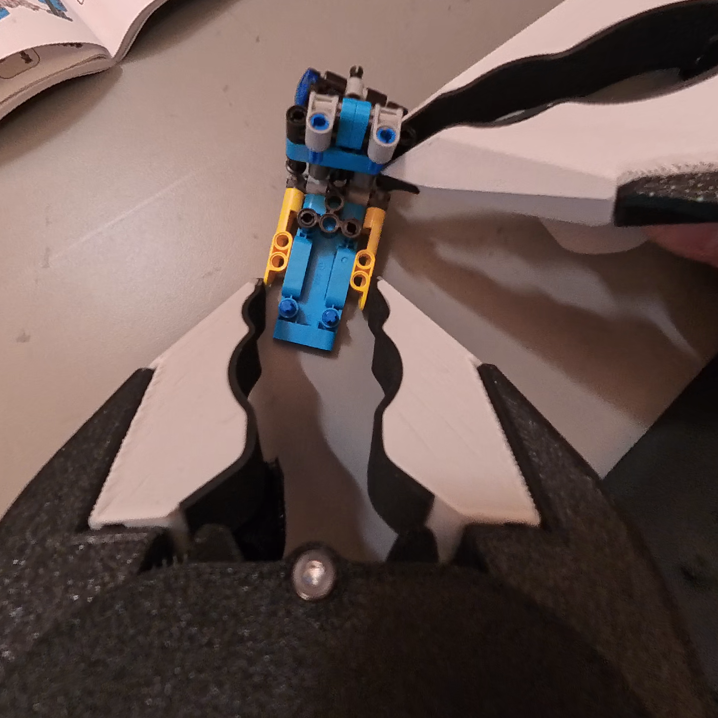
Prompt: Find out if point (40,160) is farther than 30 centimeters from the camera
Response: No

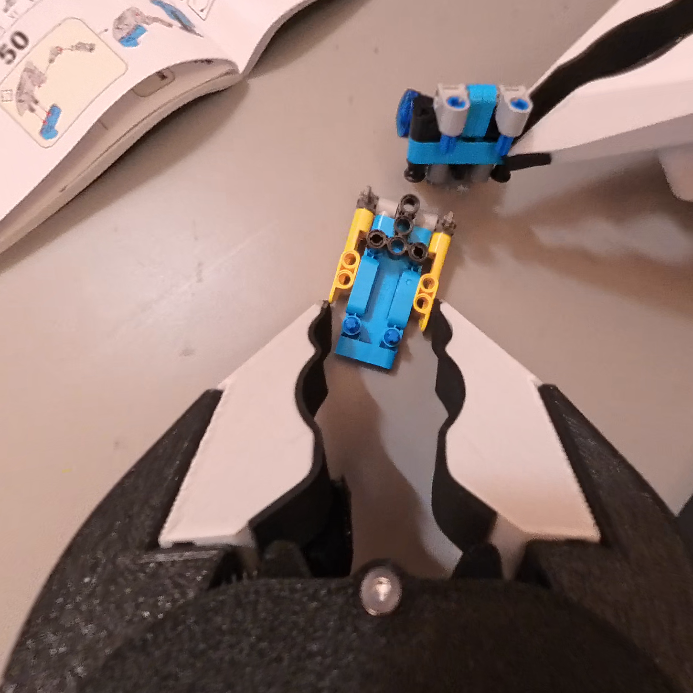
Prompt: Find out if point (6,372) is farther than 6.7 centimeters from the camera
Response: Yes

